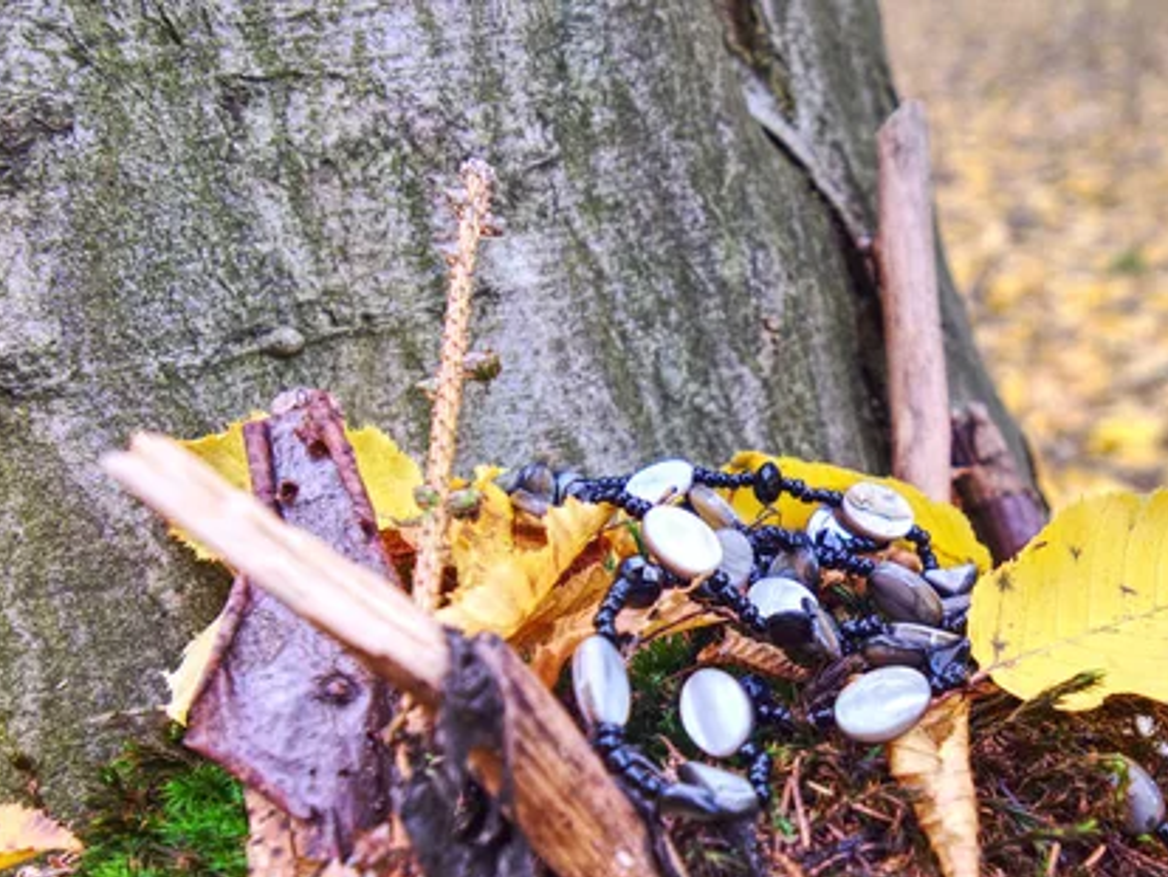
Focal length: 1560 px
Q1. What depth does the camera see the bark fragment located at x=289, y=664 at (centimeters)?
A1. 27.8 cm

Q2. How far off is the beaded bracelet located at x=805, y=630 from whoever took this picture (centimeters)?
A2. 29.0 cm

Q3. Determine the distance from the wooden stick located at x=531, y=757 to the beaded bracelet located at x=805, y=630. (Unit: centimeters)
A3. 7.0 cm

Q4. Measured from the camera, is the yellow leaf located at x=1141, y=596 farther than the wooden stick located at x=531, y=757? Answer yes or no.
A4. Yes

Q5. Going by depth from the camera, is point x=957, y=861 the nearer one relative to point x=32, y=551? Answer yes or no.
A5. Yes

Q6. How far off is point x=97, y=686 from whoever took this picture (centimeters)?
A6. 32.0 cm

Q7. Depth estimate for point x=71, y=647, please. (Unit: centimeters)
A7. 31.7 cm

